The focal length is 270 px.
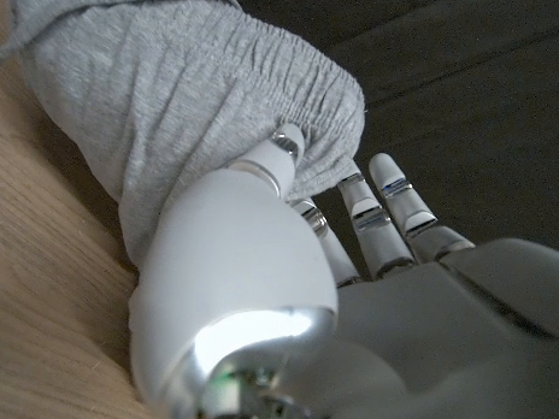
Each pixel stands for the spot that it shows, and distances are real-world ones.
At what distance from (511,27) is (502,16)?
20 mm

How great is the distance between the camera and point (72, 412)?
17.9 cm

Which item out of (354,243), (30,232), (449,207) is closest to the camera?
(30,232)

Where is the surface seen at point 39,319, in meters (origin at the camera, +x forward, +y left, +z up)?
(0.172, 0.162, -0.068)

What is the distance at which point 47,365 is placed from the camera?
0.561 feet

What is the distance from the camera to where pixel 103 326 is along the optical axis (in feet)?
0.682

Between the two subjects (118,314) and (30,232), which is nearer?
(30,232)

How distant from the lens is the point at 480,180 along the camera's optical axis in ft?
1.777

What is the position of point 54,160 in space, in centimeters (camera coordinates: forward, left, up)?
(20.3, 17.3, 3.4)

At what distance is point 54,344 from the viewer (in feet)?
0.579

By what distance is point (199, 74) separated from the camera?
4.81 inches

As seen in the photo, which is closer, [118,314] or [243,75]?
[243,75]

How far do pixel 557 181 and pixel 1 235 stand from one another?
789mm

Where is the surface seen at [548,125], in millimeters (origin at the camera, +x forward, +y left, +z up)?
(464, -448, 127)

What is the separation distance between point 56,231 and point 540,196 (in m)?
0.772

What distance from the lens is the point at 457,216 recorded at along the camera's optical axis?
0.603m

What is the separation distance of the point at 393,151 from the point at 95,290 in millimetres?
514

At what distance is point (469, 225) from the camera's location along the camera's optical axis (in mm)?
616

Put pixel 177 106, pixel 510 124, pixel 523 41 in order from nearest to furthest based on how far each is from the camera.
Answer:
1. pixel 177 106
2. pixel 523 41
3. pixel 510 124

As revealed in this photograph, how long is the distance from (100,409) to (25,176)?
0.551ft

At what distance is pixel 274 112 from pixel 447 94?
45.3 centimetres

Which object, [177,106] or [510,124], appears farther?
[510,124]

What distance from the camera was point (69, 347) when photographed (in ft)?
0.604
